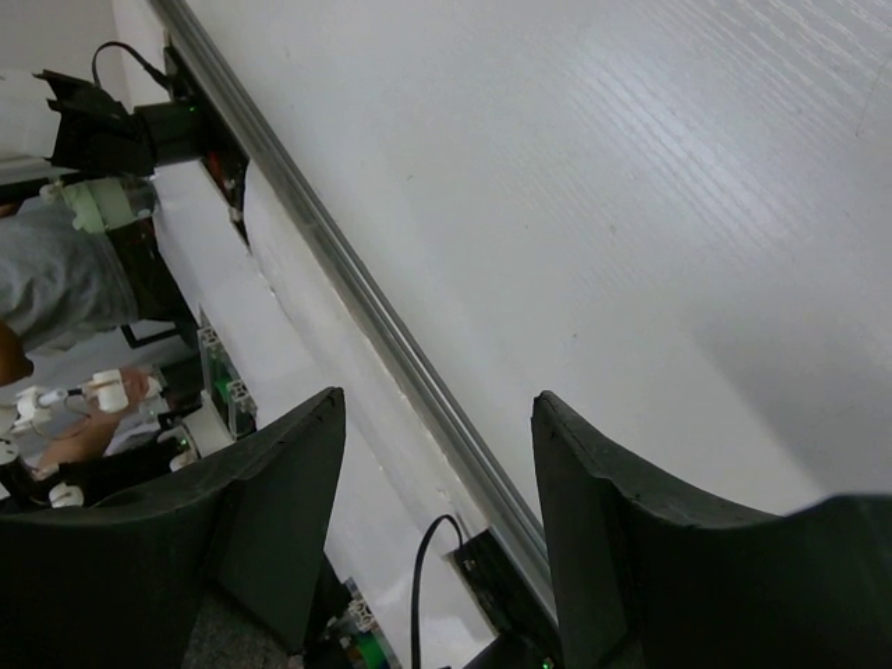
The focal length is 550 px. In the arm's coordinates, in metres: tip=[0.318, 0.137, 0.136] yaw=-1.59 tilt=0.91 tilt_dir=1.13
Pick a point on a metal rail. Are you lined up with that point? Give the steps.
Metal rail: pixel (377, 314)
Spot straight below the gripper: (681, 275)
Error right in the picture ≈ -0.245 m
Error up in the picture ≈ -0.124 m
Picture right, in the arm's axes = (cos(yaw), sin(yaw)) = (cos(-1.59), sin(-1.59)) = (-0.019, -1.000)
Picture up, in the arm's axes = (-sin(yaw), cos(yaw)) = (1.000, -0.019)
Move = error right × picture right + error up × picture up = -0.245 × (-0.019, -1.000) + (-0.124) × (1.000, -0.019) = (-0.119, 0.247) m
Target = tip + move = (0.318, 0.137) + (-0.119, 0.247) = (0.199, 0.384) m
Distance to move = √((-0.119)² + 0.247²) = 0.274 m
Lined up (within 0.02 m)? 0.274 ≥ 0.02, so no
